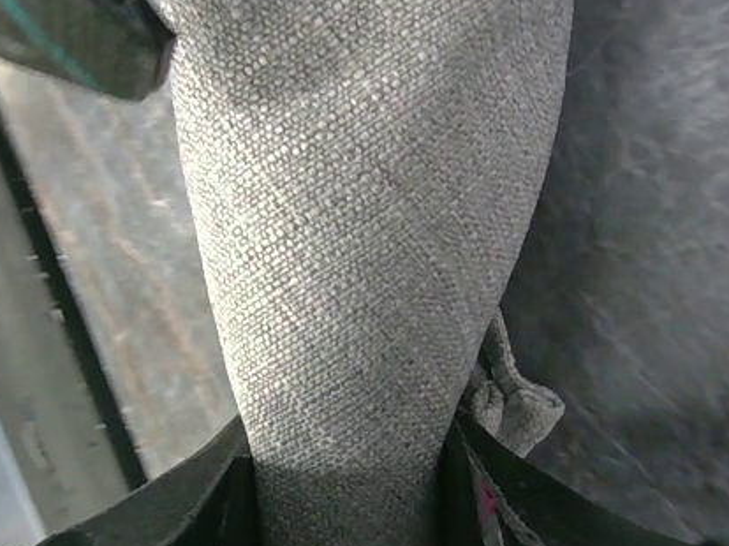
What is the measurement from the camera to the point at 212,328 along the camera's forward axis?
0.669ft

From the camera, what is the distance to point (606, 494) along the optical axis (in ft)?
0.42

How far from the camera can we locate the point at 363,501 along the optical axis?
4.00 inches

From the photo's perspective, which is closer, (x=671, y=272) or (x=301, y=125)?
(x=301, y=125)

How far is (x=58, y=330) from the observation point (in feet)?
0.91

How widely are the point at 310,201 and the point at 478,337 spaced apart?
0.03 m

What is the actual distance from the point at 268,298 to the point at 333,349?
0.45 inches

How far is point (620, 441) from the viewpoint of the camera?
124 mm

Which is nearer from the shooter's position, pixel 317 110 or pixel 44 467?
pixel 317 110

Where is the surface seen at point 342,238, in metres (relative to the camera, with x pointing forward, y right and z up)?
(0.091, -0.003, 0.004)

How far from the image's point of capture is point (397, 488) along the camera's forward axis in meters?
0.10

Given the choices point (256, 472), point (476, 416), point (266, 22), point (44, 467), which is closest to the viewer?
point (266, 22)

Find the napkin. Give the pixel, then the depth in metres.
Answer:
[368,212], 0.090 metres

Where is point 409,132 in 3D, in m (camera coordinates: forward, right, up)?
(0.088, 0.006, 0.017)

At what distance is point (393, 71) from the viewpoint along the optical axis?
8.6cm

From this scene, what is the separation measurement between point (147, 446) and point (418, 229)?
198 mm

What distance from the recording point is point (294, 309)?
9.4cm

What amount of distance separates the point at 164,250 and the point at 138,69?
0.14 meters
